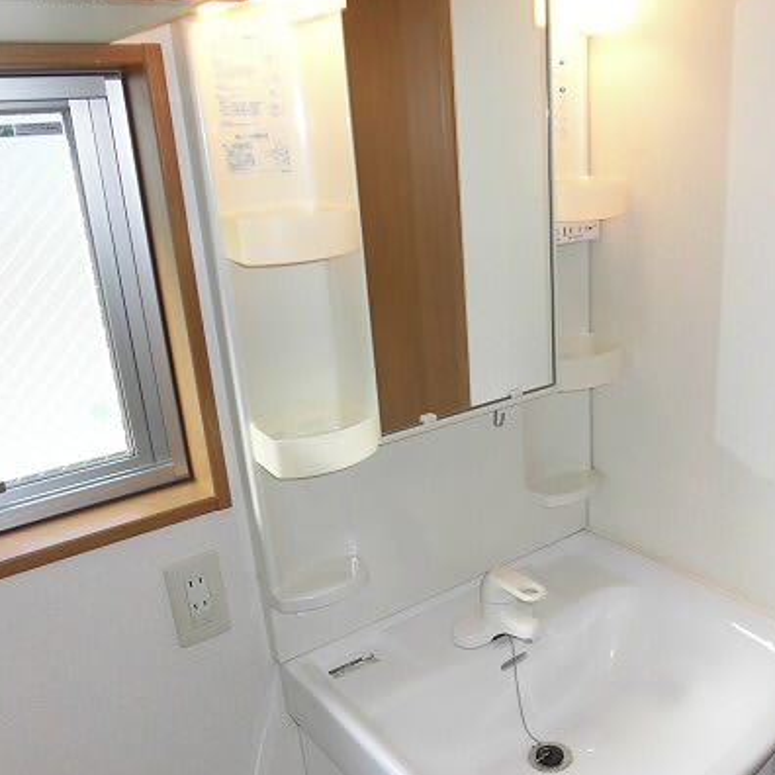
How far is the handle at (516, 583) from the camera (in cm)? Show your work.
Endpoints: (489, 572), (544, 598)
Actual span ≈ 8.9 cm
Span in pixels = √((544 − 489)² + (598 − 572)²) = 61 px
Focal length ≈ 810 px
Distance from the camera = focal length × actual span ÷ span in pixels = 810 × 8.9 ÷ 61 = 118.2 cm
